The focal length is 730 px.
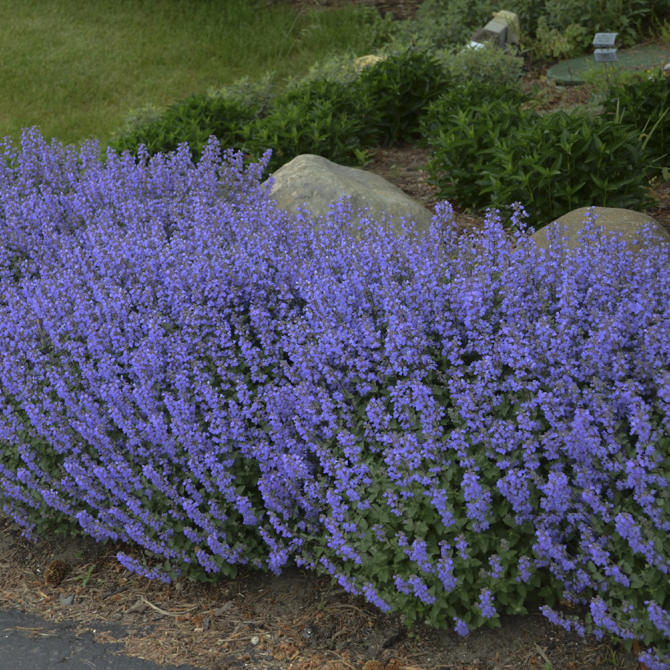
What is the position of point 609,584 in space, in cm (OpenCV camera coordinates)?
(99, 90, 262)

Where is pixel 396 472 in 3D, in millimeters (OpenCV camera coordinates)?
(232, 522, 2771)

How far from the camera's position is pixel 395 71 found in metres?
7.39

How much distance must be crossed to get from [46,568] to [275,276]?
6.12 feet

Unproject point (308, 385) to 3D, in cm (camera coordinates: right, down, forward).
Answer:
(-11, 22, 314)

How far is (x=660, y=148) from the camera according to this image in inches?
231

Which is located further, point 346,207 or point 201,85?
point 201,85

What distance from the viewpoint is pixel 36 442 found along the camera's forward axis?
354 centimetres

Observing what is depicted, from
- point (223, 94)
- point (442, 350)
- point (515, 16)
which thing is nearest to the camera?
point (442, 350)

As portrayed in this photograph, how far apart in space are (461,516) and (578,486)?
0.45m

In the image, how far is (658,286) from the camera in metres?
3.22

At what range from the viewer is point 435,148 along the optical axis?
6633mm

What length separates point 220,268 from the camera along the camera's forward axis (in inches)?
147

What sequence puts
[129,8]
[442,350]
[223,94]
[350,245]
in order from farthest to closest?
[129,8]
[223,94]
[350,245]
[442,350]

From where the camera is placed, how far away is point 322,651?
294 centimetres

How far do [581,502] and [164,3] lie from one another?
13159 mm

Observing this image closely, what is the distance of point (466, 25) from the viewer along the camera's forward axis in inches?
419

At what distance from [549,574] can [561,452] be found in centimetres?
49

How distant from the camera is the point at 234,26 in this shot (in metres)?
12.5

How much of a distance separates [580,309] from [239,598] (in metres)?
1.98

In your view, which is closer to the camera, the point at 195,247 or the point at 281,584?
the point at 281,584

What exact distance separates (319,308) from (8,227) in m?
2.84

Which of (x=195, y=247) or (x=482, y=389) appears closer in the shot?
(x=482, y=389)
